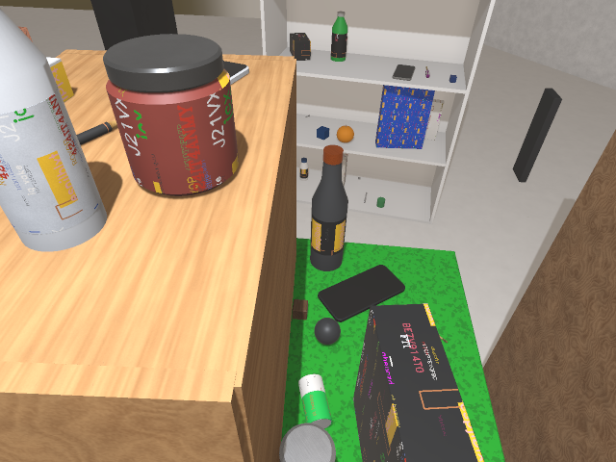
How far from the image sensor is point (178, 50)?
0.271m

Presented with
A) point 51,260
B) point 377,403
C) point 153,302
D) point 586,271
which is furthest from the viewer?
point 586,271

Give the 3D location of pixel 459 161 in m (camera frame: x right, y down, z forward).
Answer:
(0.856, -0.394, 2.306)

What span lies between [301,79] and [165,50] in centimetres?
171.8

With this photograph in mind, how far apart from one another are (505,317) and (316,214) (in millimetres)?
1133

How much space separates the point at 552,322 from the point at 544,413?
166 mm

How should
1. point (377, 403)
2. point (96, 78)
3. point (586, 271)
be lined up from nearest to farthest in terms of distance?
point (377, 403) → point (96, 78) → point (586, 271)

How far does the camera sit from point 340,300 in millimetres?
676

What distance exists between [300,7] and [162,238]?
1.701 meters

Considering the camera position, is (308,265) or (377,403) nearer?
(377,403)

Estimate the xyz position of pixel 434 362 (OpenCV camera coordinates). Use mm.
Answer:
(117, 121, 376)

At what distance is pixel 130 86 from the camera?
251 millimetres

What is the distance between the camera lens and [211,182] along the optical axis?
302 millimetres

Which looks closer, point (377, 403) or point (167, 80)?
point (167, 80)

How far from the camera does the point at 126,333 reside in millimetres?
214

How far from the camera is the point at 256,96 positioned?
448 millimetres

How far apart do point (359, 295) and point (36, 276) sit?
51.3cm

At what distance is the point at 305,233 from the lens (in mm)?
1813

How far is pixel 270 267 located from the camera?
310 mm

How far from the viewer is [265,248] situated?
0.880ft

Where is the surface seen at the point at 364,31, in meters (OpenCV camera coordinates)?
(0.233, -0.828, 1.691)

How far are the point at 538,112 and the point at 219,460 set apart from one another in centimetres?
223.8
